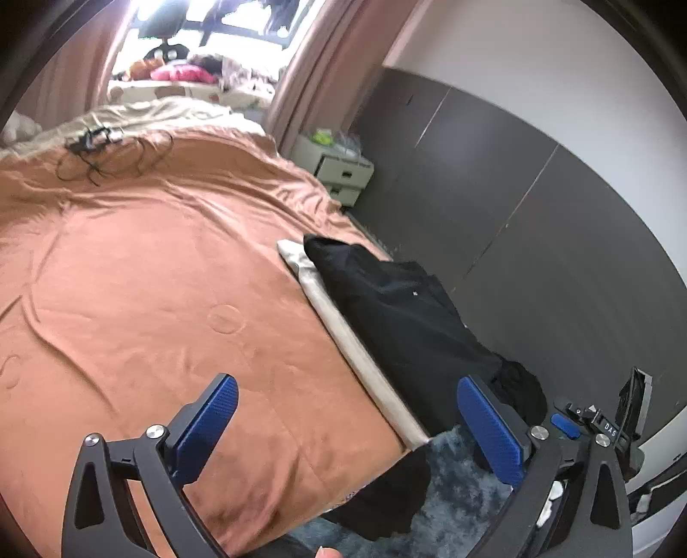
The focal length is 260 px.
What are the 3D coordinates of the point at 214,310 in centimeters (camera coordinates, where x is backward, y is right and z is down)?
(-36.1, -19.3, 1.8)

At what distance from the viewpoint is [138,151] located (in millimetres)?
487

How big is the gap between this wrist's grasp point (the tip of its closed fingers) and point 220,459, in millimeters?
210

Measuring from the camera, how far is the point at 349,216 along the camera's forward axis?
5.791 feet

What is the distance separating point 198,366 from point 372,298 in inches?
9.75

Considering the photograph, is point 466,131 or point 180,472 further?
point 466,131

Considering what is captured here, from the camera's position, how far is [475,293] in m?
1.256

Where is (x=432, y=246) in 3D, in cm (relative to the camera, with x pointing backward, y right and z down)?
(-140.2, 48.6, -29.1)

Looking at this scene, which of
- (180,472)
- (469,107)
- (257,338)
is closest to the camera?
(180,472)

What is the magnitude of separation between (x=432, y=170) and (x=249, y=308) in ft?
4.344

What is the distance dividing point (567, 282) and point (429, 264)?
0.775 metres

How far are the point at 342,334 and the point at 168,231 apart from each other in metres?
0.399

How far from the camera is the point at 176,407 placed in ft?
0.780

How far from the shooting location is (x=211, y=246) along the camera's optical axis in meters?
0.456

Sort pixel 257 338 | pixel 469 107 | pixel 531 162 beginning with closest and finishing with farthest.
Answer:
pixel 257 338 < pixel 531 162 < pixel 469 107

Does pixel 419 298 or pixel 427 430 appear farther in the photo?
pixel 419 298

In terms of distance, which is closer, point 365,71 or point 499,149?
point 499,149

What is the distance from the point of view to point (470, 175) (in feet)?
3.761

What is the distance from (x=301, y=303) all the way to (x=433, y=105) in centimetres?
148.1

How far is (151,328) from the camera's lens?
287 millimetres

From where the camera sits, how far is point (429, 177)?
1328mm

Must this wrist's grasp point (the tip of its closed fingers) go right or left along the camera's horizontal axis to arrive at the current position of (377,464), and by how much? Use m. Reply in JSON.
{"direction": "right", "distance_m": 0.042}

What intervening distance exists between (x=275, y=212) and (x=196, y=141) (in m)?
0.380

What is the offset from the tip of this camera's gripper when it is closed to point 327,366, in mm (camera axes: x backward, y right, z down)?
(-239, -24, 62)

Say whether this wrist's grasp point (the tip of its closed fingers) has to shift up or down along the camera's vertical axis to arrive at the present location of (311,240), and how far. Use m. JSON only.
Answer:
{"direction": "up", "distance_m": 0.129}

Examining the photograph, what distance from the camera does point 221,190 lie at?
1.955ft

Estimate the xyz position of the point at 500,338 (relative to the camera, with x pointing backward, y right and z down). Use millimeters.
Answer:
(-1181, 795, 201)
